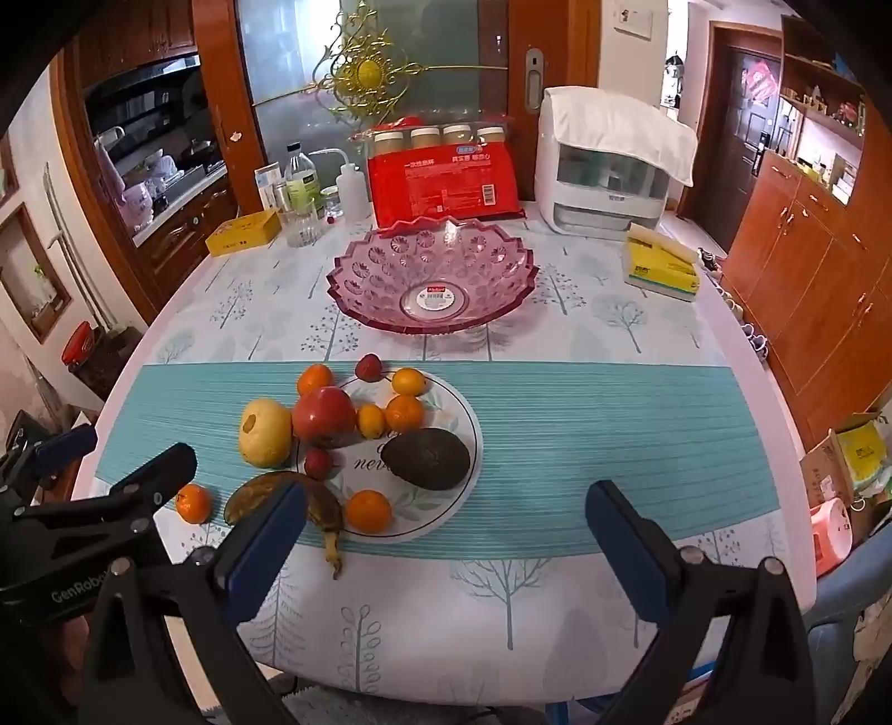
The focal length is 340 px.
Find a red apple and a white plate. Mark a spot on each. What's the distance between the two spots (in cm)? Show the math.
Red apple: pixel (323, 416), depth: about 30.7 cm
White plate: pixel (419, 512), depth: about 30.2 cm
Difference across the image: about 12.7 cm
Depth difference = 30.7 - 30.2 = 0.5 cm
Total distance = sqrt(difference across the image^2 + depth difference^2) = sqrt(12.7^2 + 0.5^2) = 12.7 cm
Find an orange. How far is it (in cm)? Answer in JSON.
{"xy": [367, 512], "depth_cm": 27.1}
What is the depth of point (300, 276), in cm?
54.3
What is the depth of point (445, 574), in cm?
26.5
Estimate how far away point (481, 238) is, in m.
0.49
